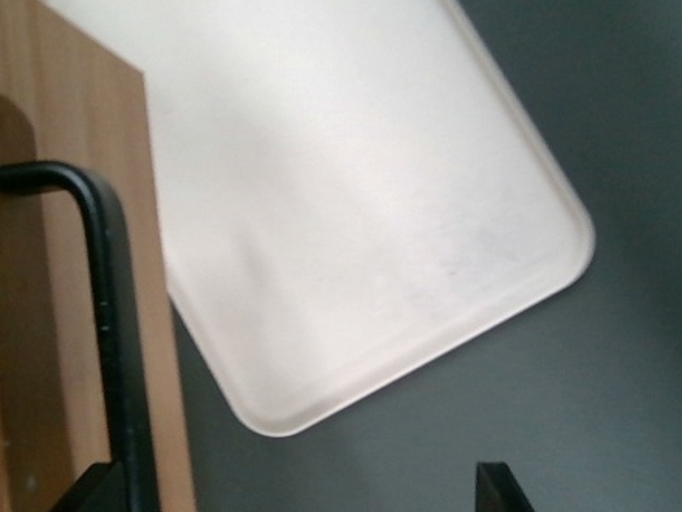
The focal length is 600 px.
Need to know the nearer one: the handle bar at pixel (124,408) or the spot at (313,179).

The handle bar at pixel (124,408)

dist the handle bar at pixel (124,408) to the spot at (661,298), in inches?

13.7 inches

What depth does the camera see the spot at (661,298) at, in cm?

39.0 centimetres

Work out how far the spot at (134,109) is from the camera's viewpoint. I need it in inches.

11.1 inches

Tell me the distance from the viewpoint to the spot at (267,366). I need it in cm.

43.2 centimetres

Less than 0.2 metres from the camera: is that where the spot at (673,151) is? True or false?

False

